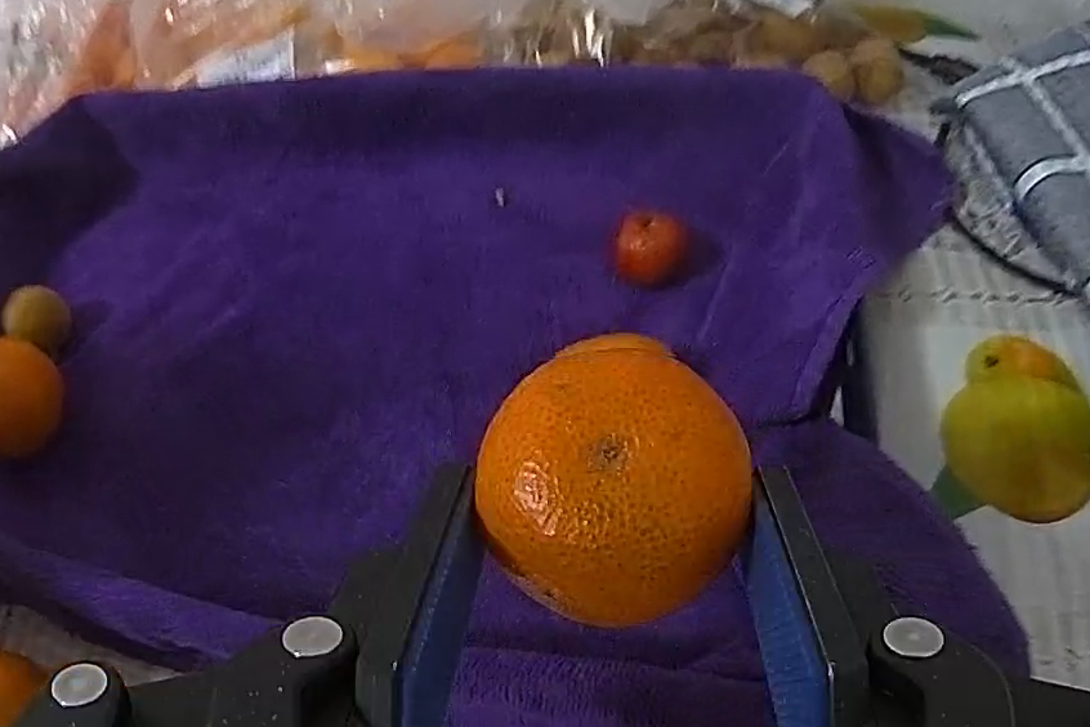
How broad is the dimpled mandarin at <613, 478>?
Answer:
1.5 inches.
What is the depth value of the dimpled mandarin at <613, 478>?
Answer:
4.0 inches.
